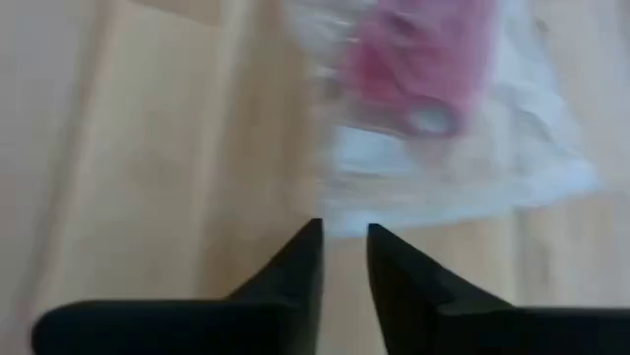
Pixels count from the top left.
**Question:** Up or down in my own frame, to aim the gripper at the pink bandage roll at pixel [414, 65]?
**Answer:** It's up.

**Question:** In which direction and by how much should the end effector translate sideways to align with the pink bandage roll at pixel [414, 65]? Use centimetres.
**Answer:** Should be 4.6 centimetres right.

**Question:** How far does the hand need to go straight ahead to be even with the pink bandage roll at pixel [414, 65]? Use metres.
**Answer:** The pink bandage roll at pixel [414, 65]: 0.095 metres.

